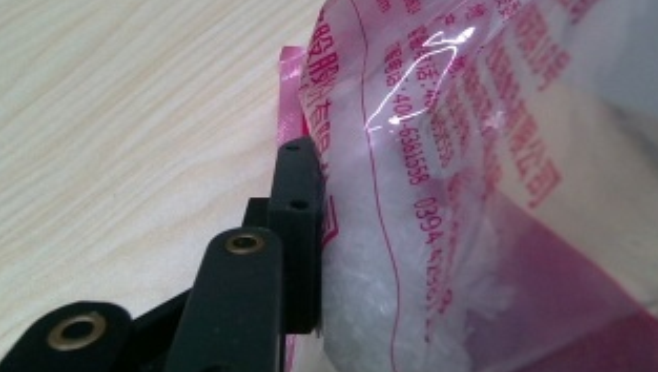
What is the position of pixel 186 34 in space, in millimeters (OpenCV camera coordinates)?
(-64, -68, 203)

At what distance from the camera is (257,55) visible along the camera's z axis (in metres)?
0.19

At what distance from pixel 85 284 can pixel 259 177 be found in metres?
0.07

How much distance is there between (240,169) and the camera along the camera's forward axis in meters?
0.17

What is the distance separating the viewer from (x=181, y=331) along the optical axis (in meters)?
0.05

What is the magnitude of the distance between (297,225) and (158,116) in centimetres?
12.4

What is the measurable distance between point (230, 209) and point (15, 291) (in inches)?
2.93

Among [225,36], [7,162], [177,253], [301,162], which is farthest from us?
[225,36]

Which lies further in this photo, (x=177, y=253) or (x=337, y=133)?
(x=177, y=253)

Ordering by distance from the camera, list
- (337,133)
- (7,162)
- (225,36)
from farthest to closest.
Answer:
(225,36), (7,162), (337,133)

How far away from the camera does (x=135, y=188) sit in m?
0.17

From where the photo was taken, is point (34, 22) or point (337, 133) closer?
point (337, 133)

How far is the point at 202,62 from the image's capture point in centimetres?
19.4

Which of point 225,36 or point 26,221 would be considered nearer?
point 26,221

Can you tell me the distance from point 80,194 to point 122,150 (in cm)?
2.2

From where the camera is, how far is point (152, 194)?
6.42 inches

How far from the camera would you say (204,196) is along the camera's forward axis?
0.16 meters

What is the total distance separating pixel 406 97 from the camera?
119 millimetres

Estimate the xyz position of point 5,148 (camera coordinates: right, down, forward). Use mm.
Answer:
(-129, -15, 179)

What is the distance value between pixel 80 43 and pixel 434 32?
0.554 feet

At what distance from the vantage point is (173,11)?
212 millimetres

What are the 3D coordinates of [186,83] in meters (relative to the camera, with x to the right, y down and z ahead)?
(-0.059, -0.043, 0.188)
